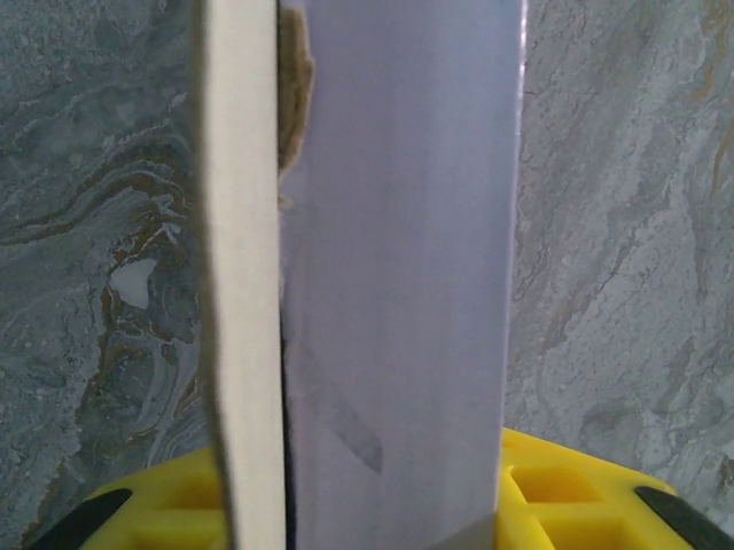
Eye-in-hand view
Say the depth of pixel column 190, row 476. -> 2.8 in
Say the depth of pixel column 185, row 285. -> 7.4 in
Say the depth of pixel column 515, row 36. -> 2.1 in
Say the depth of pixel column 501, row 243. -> 2.2 in
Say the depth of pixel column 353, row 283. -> 2.2 in
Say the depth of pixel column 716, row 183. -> 7.4 in
